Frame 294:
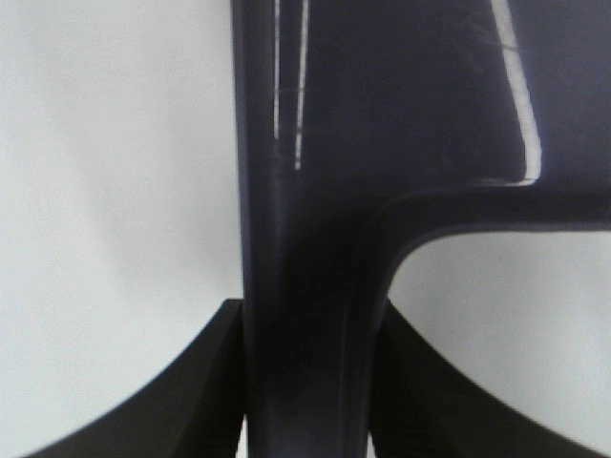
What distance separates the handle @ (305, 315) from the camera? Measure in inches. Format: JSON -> {"answer_in": 4.9}
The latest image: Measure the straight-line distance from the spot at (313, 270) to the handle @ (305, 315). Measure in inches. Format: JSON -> {"answer_in": 0.5}
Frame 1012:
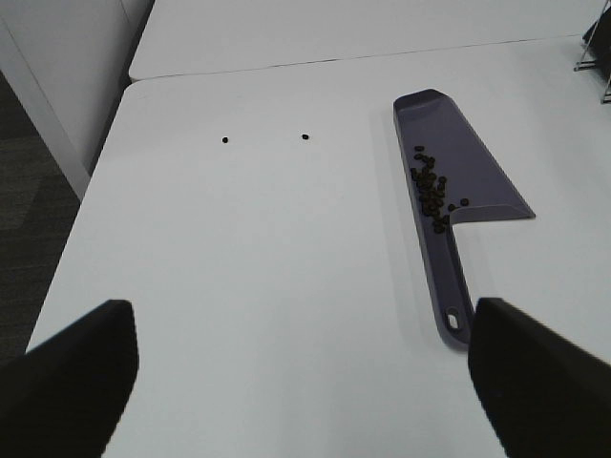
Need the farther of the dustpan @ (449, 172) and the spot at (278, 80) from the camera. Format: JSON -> {"answer": "spot at (278, 80)"}
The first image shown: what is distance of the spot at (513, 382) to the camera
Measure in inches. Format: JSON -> {"answer_in": 6.6}
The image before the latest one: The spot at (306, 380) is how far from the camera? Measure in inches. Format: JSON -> {"answer_in": 5.1}
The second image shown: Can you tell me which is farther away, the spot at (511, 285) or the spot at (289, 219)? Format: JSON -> {"answer": "spot at (289, 219)"}
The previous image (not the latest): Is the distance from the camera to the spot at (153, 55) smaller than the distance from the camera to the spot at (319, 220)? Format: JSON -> {"answer": false}
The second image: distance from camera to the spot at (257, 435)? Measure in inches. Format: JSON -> {"answer_in": 13.5}
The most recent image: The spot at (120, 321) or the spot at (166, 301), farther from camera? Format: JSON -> {"answer": "spot at (166, 301)"}
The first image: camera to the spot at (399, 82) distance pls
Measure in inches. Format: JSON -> {"answer_in": 4.4}
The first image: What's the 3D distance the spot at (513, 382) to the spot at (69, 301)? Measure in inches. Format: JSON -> {"answer_in": 6.5}
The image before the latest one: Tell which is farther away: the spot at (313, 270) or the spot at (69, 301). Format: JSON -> {"answer": "spot at (69, 301)"}
